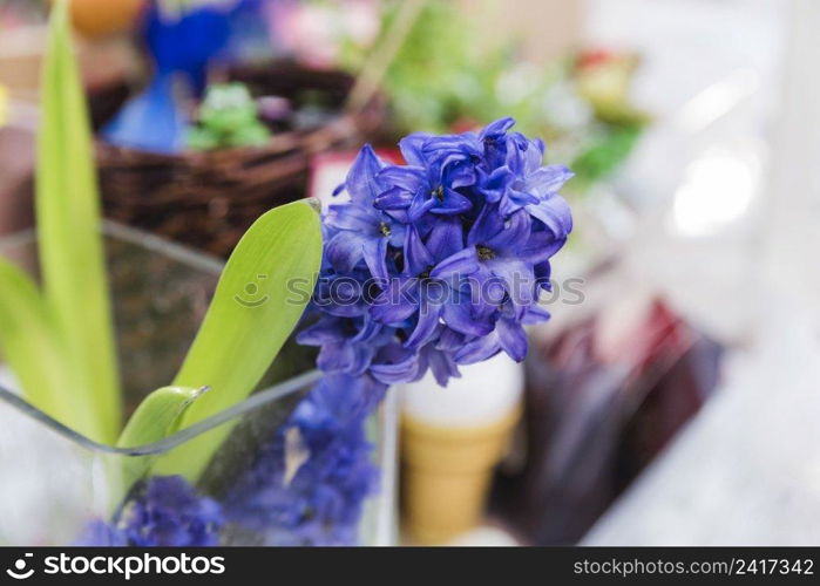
Distance of the wicker basket from camera < 50 centimeters?
no
Depth of the hyacinth flower head at <438, 254> from the viewer? Answer in a sentence.
Measured from the camera, the hyacinth flower head at <438, 254> is 45.6 centimeters away.
From the camera's point of view, is the green leaf at <246, 322> more than 80 centimeters away?
no
Range to pixel <189, 184>? Answer in a sentence.
Along the camera's viewing axis, pixel <189, 184> is 77.2 centimeters out.
Taking 20 centimeters as the threshold, is pixel <329, 220> beyond it from the camera?
yes
what depth is pixel <94, 8> at
Answer in a sentence.
Along the camera's viewing axis, pixel <94, 8> is 83.6 centimeters out.
